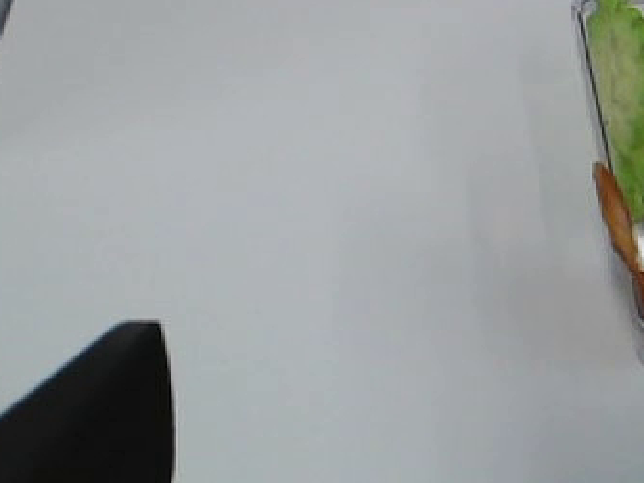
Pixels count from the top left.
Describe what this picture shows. A mostly bare, pale grey-white surface fills the view, with a clear-edged container holding something leafy and green at the right edge, a brown elongated item beside it, and a black shape in the lower left corner.
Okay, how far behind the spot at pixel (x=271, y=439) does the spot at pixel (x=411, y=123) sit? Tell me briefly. It's 7.4cm farther away.
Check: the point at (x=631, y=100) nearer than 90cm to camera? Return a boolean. True
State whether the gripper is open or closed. It can't be determined for certain, because only one black shape that may be a gripper finger is visible.
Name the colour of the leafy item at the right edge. It is light green.
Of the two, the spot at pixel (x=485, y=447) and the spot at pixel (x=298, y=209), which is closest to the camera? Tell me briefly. The spot at pixel (x=485, y=447), I think.
